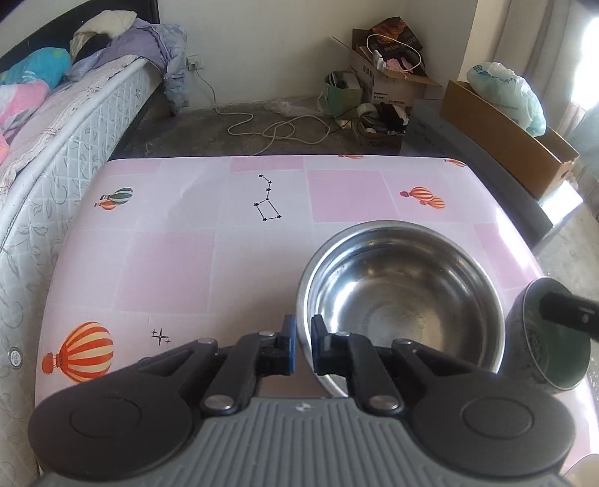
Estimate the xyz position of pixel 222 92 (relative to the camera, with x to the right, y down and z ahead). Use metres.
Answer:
(-0.451, -0.926, 1.356)

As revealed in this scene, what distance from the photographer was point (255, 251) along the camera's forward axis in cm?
27.3

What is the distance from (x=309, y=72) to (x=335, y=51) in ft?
0.648

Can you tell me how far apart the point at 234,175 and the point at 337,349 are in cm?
29.9

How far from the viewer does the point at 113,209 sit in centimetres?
29.1

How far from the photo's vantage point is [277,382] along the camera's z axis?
0.191 meters

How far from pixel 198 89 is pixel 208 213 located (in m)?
1.433

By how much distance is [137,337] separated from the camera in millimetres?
210

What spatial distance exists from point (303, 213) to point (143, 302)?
0.625ft

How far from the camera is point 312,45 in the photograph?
3.949 feet

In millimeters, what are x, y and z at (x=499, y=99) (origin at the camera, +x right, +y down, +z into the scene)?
(539, -424, 531)

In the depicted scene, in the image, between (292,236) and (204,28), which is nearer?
(292,236)

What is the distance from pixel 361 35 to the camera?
1110 millimetres

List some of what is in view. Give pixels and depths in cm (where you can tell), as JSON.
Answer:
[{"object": "bed", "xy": [60, 135]}, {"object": "pink table", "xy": [187, 262], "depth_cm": 26.0}, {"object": "green bowl", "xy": [554, 363]}, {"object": "white cable", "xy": [277, 131]}]

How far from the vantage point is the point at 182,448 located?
0.143ft

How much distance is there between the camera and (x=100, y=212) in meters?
0.287

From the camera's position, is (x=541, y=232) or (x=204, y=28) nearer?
(x=541, y=232)

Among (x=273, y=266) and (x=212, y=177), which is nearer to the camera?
(x=273, y=266)
